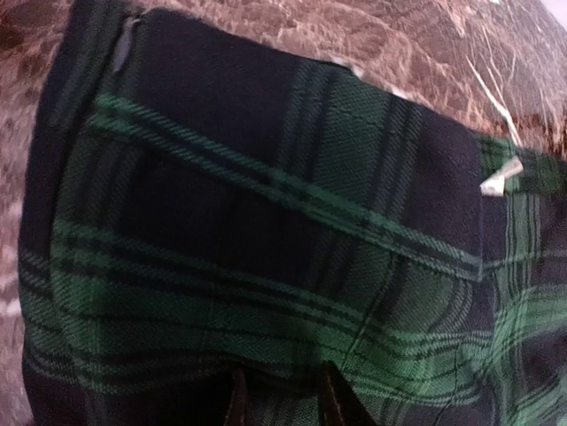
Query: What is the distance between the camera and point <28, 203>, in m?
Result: Around 0.075 metres.
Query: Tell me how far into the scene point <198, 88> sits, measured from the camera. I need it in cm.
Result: Around 8.9 centimetres.
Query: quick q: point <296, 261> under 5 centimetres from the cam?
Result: No.
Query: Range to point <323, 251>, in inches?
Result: Around 4.1 inches.
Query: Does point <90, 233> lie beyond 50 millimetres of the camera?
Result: Yes.
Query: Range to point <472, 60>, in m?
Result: Around 0.135 metres.
